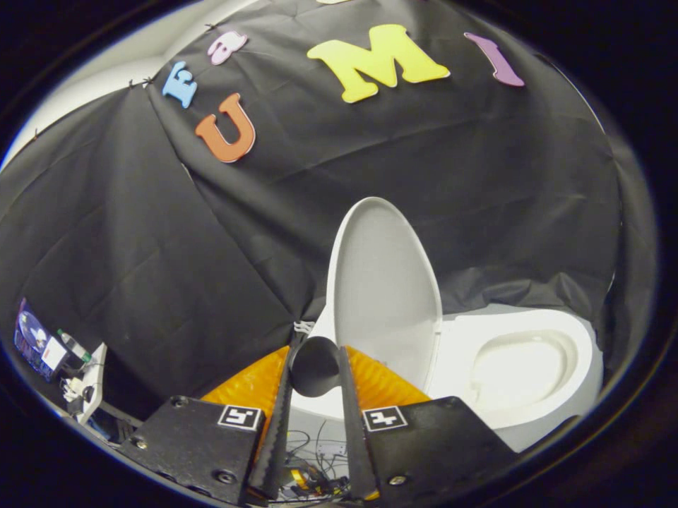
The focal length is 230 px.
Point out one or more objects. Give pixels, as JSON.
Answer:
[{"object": "toilet lid", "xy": [384, 282]}]

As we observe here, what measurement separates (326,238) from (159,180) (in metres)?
0.947

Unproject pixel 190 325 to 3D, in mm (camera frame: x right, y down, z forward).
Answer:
(-779, 435, 957)

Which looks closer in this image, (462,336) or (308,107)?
(462,336)

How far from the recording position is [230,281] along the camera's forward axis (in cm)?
109.9

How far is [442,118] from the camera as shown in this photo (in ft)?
1.943

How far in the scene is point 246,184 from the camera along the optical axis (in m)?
0.992

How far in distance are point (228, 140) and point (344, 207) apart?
669 millimetres

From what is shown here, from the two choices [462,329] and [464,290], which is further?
[464,290]

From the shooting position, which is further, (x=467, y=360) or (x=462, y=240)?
(x=462, y=240)

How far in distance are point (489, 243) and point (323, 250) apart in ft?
2.699

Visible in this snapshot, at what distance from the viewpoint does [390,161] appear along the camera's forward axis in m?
0.776

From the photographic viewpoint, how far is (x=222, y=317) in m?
1.074

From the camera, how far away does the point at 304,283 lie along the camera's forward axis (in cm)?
129.3

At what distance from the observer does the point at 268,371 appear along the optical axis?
0.343 feet

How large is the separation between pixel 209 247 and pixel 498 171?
1.381 meters

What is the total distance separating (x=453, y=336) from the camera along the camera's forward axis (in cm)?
46.4

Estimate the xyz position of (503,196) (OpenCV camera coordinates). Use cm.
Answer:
(67.9, -27.2, 72.1)
